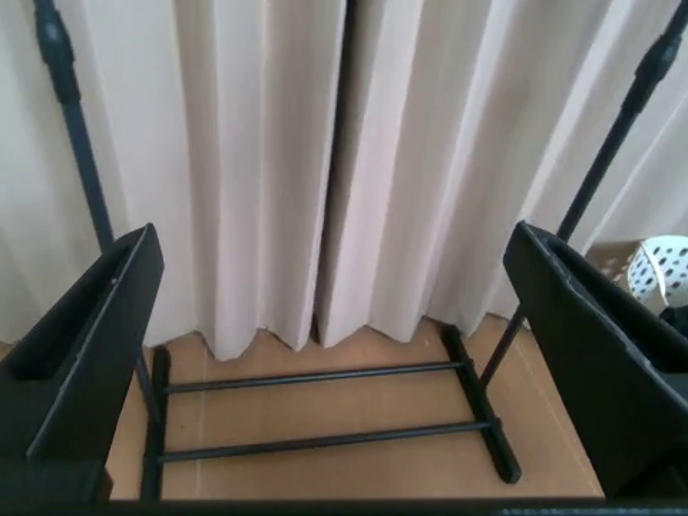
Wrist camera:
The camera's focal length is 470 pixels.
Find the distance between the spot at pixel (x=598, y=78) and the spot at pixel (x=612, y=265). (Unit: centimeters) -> Around 53.1 cm.
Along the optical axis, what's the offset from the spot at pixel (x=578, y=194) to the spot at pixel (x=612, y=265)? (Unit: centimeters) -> by 47.9 cm
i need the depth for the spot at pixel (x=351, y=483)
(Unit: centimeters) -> That's 99.8 cm.
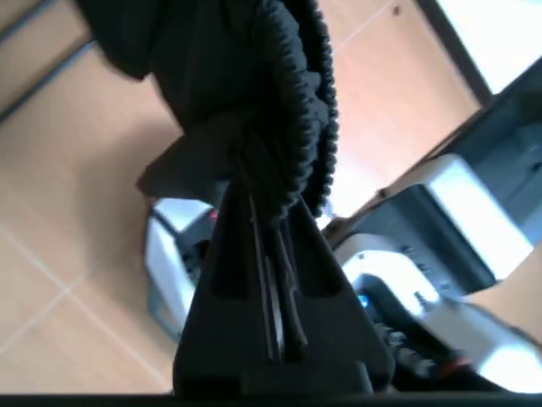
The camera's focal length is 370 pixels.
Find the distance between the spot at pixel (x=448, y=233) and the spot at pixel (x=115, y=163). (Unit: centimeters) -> Around 101.6 cm.
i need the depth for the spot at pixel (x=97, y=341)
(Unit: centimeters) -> That's 116.2 cm.
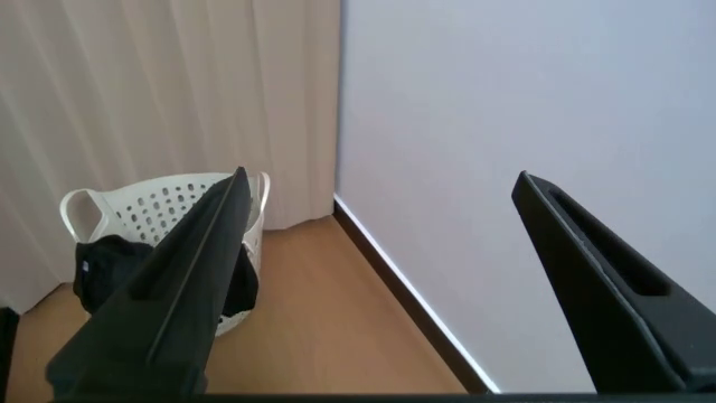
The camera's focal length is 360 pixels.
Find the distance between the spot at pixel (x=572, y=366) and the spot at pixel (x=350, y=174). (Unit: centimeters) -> Around 80.4 cm.
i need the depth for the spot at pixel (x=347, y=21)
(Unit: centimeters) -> That's 97.9 cm.
